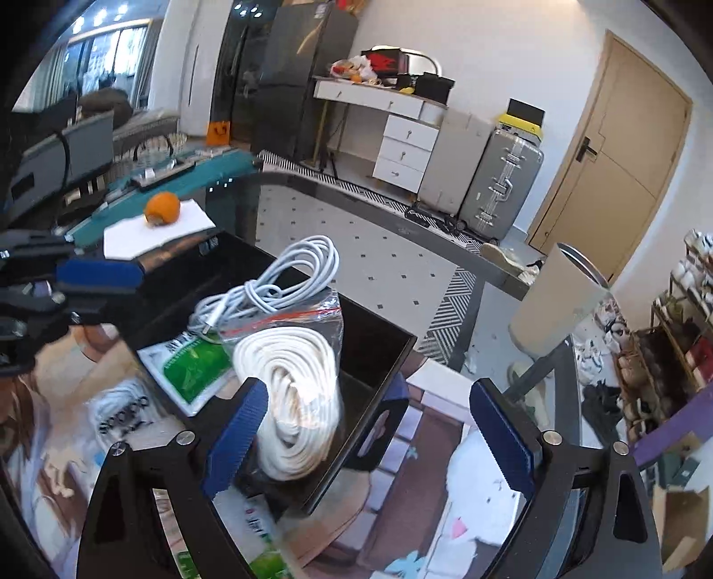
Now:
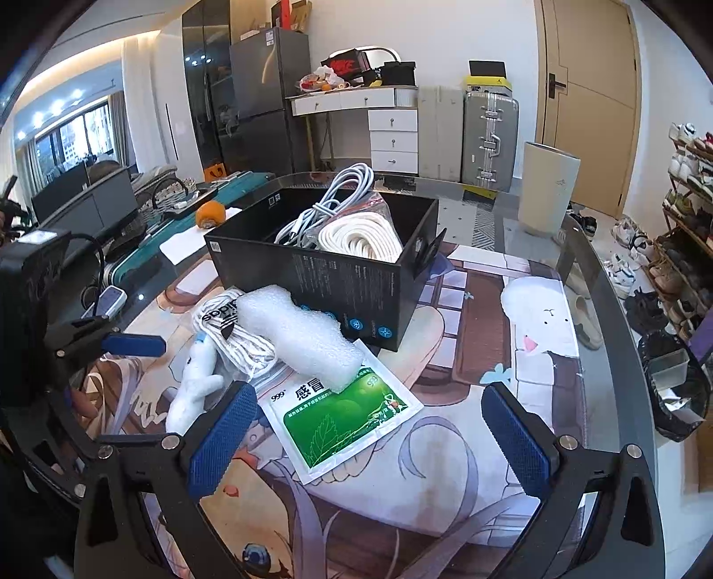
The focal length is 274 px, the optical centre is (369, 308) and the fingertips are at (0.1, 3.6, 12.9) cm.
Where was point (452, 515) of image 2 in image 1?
out of view
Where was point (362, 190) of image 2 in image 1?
[319, 283]
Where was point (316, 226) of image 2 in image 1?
[243, 316]
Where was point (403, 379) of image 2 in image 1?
[300, 553]
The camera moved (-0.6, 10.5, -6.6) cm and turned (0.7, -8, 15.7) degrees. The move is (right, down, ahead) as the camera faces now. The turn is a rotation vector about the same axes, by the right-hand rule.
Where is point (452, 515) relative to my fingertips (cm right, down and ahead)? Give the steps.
Same point in image 1: out of view, so can't triangulate
Depth by eye ≈ 10.9 cm
Right of the camera ≈ 4.4 cm
Down from the camera ≈ 10.9 cm
From the fingertips = (right, down, depth) - fingertips = (4.4, 10.9, 10.9) - (0.1, 3.6, 12.9) = (4.3, 7.3, -2.0) cm
Between the fingers? no
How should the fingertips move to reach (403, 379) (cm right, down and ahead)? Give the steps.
Same point in image 1: (300, 553)
Lens distortion: too large to triangulate
Depth by eye ≈ 17.8 cm
Right of the camera = (x - centre x) × depth / focal length = (403 - 369) × 17.8 / 274 = 2.2 cm
Down from the camera = (y - centre y) × depth / focal length = (379 - 308) × 17.8 / 274 = 4.6 cm
From the fingertips = (right, down, depth) - fingertips = (2.2, 4.6, 17.8) - (0.1, 3.6, 12.9) = (2.1, 1.0, 4.9) cm
Between the fingers? no
